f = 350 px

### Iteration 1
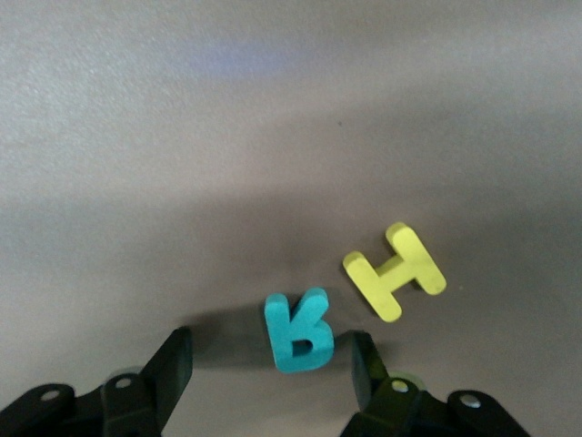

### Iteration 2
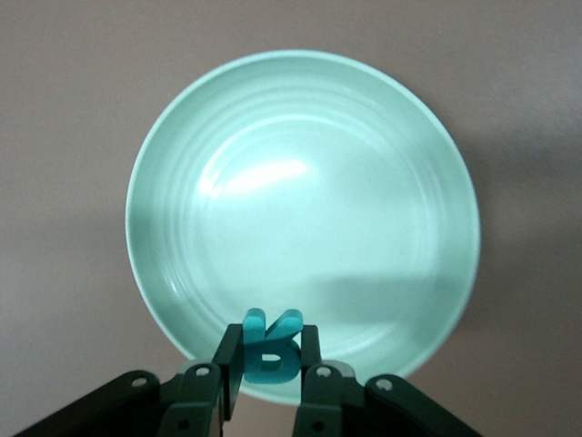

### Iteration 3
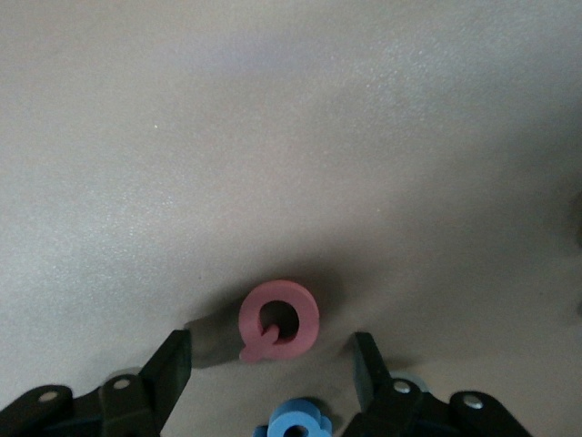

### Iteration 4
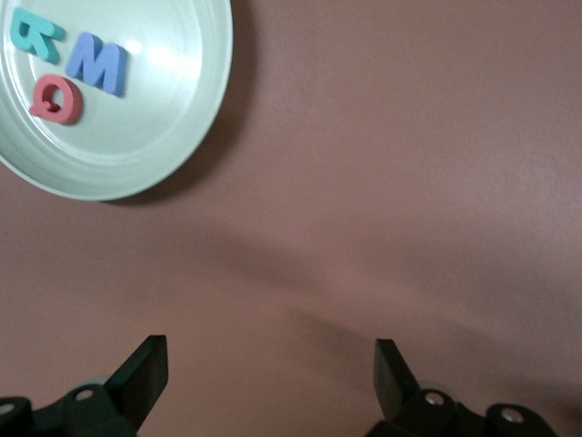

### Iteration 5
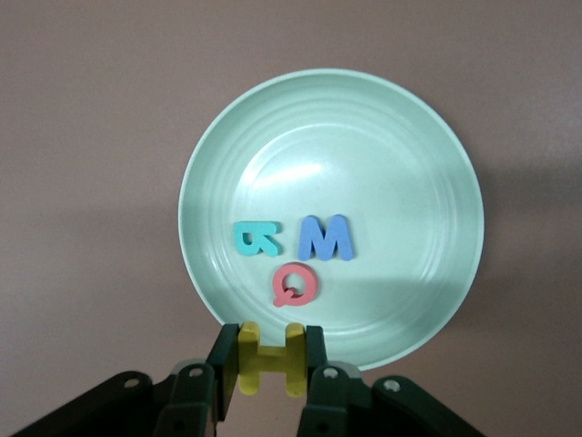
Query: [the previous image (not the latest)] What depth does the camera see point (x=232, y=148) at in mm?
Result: approx. 238 mm
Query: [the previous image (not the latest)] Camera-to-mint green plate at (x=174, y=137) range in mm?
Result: approx. 231 mm
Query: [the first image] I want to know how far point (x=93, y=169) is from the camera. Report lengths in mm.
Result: approx. 129 mm
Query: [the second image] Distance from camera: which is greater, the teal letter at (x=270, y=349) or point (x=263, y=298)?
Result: point (x=263, y=298)
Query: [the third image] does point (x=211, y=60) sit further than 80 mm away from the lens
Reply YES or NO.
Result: YES
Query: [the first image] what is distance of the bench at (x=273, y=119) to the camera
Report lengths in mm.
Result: approx. 124 mm
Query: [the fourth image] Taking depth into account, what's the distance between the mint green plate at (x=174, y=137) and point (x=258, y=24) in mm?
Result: approx. 90 mm
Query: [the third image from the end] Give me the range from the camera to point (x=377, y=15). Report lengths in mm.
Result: approx. 130 mm
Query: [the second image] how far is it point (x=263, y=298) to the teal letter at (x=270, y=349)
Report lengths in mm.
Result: approx. 83 mm
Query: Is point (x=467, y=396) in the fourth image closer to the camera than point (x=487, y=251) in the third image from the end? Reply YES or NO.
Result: NO
